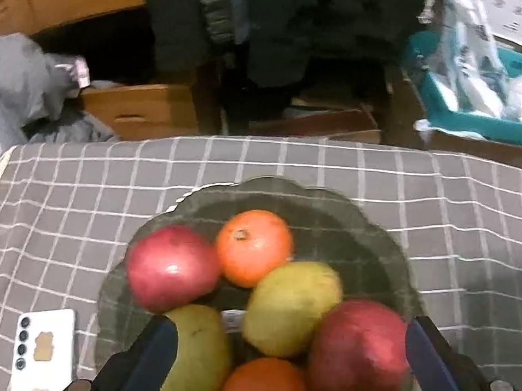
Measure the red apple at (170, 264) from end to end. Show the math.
Physical span ≈ 5.6 cm
Endpoints: (157, 230), (186, 304)
Apparent span = sqrt((186 - 157)^2 + (304 - 230)^2) = 79 px
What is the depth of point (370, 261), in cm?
26.9
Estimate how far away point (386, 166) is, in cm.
33.2
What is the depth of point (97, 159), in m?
0.343
